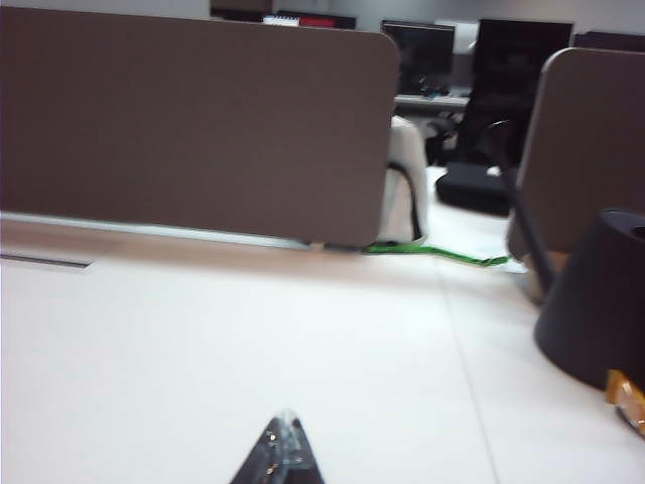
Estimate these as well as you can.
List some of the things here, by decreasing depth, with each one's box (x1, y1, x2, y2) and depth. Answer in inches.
- black computer monitor: [381, 20, 455, 94], 152.1 in
- black computer monitor: [473, 19, 572, 76], 123.7 in
- black office chair: [426, 20, 571, 215], 122.3 in
- green cable: [362, 244, 511, 267], 30.9 in
- brown desk divider panel: [0, 7, 397, 246], 27.0 in
- brown desk divider panel: [508, 48, 645, 258], 25.9 in
- black cone-shaped object: [535, 209, 645, 388], 19.6 in

